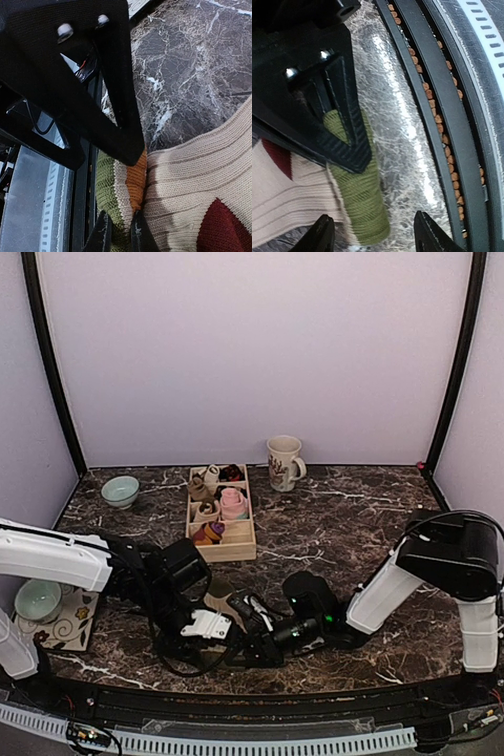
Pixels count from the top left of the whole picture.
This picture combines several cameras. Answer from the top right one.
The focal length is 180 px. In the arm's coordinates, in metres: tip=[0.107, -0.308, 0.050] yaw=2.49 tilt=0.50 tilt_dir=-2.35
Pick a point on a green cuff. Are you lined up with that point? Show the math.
Green cuff: at (359, 202)
Where the gripper would land: (374, 222)
Error right in the image ≈ -0.008 m
Error up in the image ≈ 0.014 m
Image right, in the arm's axes = (cos(yaw), sin(yaw)) = (cos(2.49), sin(2.49)) = (-0.795, 0.606)
Image up, in the arm's axes = (-sin(yaw), cos(yaw)) = (-0.606, -0.795)
Move = error right * image right + error up * image up = -0.008 * (-0.795, 0.606) + 0.014 * (-0.606, -0.795) = (-0.002, -0.016) m
Goal = tip + move = (0.107, -0.308) + (-0.002, -0.016) = (0.105, -0.324) m
Distance to move = sqrt((-0.002)^2 + (-0.016)^2) = 0.016 m
Lined up (within 0.02 m)? 0.016 < 0.02, so yes
